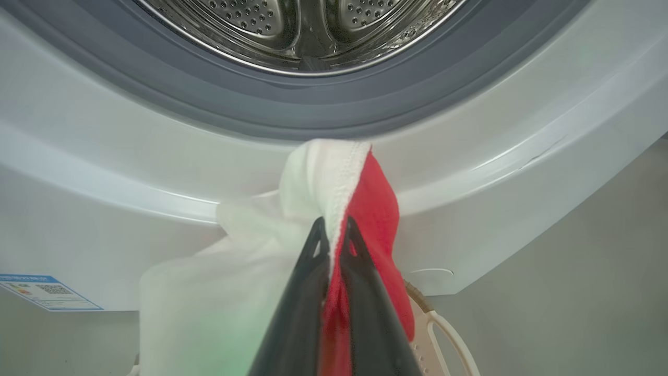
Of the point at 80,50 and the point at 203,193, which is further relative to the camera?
the point at 203,193

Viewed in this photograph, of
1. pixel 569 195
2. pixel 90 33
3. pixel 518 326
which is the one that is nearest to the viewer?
pixel 90 33

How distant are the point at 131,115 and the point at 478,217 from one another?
0.968 feet

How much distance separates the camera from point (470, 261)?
0.296 metres

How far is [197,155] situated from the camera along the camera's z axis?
0.200 metres

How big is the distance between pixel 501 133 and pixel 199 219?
0.868 ft

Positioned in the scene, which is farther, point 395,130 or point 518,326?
point 518,326

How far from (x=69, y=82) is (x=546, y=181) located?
35.4 cm

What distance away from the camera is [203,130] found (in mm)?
191

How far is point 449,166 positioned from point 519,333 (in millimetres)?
475

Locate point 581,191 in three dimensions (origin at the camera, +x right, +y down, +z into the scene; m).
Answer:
(0.205, -0.007, 0.203)

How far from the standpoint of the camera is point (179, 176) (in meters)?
0.214

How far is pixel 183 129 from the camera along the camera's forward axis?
18.7cm

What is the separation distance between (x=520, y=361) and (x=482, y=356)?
8.3cm

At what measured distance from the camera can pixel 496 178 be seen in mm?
209

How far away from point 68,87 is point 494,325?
66.0 centimetres

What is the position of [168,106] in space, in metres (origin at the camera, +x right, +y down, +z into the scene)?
(-0.117, -0.066, 0.175)

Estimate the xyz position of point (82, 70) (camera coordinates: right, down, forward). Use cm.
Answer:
(-15.7, -8.0, 14.8)

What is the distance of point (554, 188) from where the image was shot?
0.205 meters

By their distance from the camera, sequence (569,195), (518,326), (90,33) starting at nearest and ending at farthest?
(90,33) < (569,195) < (518,326)

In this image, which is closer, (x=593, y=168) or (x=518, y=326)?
(x=593, y=168)

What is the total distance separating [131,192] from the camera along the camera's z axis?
8.53 inches

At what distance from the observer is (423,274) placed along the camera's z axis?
1.066 feet
